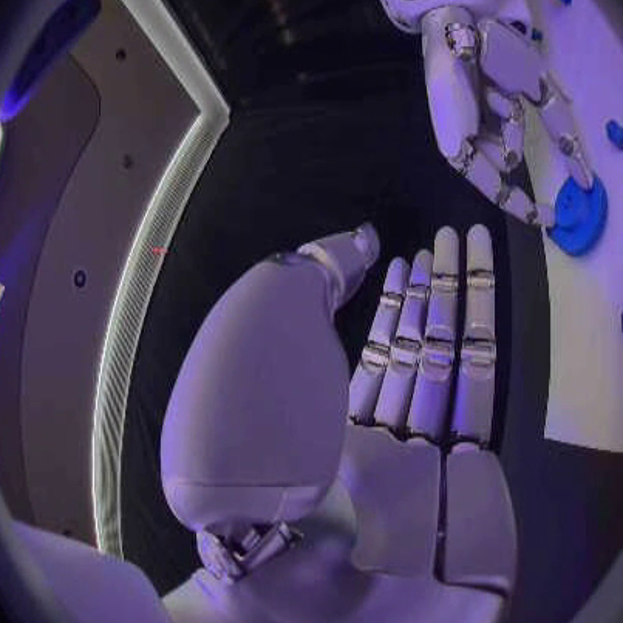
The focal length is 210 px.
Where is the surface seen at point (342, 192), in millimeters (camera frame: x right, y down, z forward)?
(107, -340, 695)

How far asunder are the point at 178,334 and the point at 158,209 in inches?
22.99

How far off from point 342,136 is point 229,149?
71.6 centimetres

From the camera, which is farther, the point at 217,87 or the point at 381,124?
the point at 217,87

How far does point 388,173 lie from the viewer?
2.109 feet

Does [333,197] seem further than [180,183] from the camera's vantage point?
No

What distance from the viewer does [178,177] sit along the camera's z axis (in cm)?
98.2

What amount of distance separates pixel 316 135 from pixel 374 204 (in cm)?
46.6

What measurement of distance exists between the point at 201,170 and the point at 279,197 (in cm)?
70.3

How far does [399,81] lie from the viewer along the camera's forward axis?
2.485 ft

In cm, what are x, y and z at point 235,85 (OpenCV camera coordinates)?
(-57.7, -128.3, 111.8)

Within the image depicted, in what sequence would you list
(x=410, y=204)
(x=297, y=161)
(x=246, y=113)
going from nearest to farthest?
1. (x=410, y=204)
2. (x=297, y=161)
3. (x=246, y=113)

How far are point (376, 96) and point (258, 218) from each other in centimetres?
74.6

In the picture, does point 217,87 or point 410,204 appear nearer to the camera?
point 410,204

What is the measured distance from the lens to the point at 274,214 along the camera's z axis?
0.779 metres

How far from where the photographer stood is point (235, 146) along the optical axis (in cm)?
105.6

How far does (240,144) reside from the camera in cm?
104.5

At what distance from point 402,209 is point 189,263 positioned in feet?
2.932

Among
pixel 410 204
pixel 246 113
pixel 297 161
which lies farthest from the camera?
pixel 246 113

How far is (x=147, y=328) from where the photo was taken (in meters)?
0.842

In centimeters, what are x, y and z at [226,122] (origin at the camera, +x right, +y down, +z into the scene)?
(-63.7, -107.5, 121.5)

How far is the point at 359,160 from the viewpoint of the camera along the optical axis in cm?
71.1

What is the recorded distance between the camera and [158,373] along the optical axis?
2.464 ft
